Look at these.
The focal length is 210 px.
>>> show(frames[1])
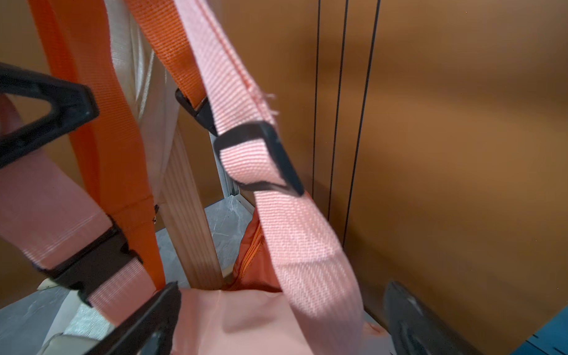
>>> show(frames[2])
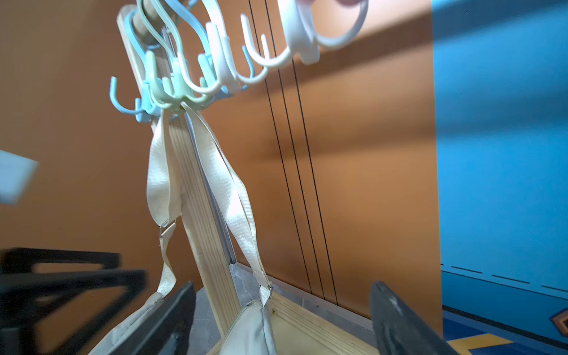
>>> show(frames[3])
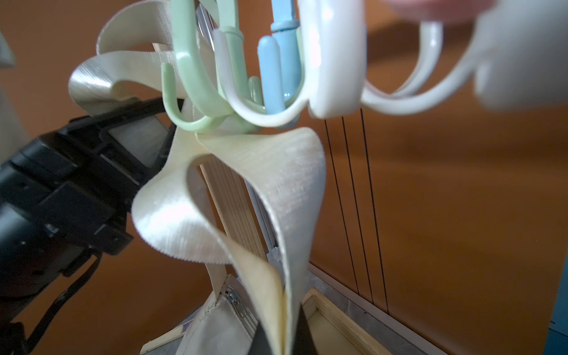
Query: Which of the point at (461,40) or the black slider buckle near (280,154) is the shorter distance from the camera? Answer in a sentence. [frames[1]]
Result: The black slider buckle near (280,154) is closest.
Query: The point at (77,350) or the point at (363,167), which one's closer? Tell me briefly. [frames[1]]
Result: the point at (77,350)
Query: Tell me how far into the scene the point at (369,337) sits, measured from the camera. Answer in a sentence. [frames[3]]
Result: Its depth is about 36.9 cm.
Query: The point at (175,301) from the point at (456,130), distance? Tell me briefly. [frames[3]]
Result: Around 73.3 cm.
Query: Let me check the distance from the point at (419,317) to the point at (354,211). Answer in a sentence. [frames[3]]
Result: They're about 21.8 cm apart.
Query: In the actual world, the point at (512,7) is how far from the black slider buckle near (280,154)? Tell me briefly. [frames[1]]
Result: 19.4 cm or so.
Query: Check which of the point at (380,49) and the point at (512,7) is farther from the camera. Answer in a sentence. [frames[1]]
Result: The more distant is the point at (380,49).
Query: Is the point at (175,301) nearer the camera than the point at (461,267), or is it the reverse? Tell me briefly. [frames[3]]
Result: The point at (461,267), it seems.
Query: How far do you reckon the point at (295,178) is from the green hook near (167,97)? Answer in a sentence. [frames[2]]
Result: They're about 28.1 cm apart.
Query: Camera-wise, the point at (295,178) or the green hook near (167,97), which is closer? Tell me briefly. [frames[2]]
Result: Should be the green hook near (167,97).
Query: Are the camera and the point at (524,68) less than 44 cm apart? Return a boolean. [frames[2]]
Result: true
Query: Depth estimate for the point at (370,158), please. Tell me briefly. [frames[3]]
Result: Roughly 33.2 cm.
